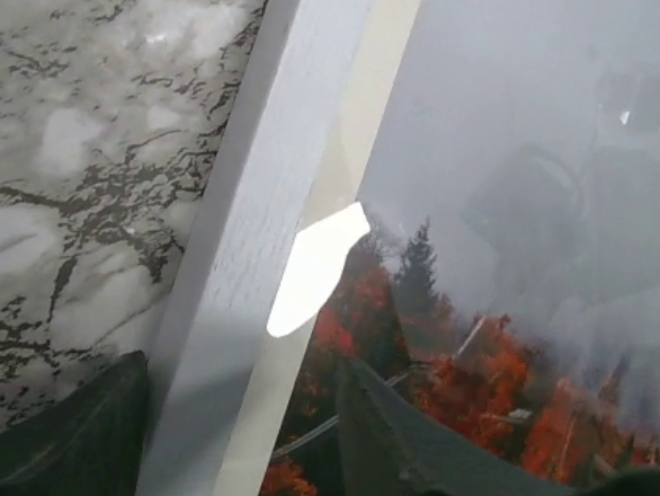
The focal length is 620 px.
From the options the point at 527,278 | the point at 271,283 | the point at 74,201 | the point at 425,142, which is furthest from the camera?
the point at 527,278

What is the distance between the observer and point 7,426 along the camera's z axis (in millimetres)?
130

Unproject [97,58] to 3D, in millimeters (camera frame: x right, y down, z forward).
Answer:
(-52, -42, 135)

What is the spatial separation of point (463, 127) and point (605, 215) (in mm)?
98

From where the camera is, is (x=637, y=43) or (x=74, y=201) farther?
(x=637, y=43)

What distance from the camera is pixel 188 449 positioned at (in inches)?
6.02

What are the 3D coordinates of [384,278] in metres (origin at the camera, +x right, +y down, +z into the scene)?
(0.017, 0.010, 0.192)

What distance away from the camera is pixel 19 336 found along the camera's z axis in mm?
130

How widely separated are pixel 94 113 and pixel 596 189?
0.666 feet

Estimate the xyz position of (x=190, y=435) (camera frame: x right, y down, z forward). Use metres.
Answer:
(-0.036, 0.048, 0.153)

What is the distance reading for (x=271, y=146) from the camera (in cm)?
15.7

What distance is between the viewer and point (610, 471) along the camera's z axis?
11.89 inches

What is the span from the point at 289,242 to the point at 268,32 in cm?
5.4

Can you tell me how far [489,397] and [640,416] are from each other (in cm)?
12.5

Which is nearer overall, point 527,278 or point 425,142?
point 425,142

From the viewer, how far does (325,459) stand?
18.5cm

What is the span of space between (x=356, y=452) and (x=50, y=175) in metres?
0.087

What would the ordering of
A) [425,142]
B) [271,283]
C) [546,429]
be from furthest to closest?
[546,429] > [425,142] > [271,283]

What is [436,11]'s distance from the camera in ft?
0.631

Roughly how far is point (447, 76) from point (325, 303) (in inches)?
3.21

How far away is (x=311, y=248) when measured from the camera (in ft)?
0.564

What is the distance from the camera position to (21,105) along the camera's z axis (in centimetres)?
12.6

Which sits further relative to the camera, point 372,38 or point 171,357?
point 372,38
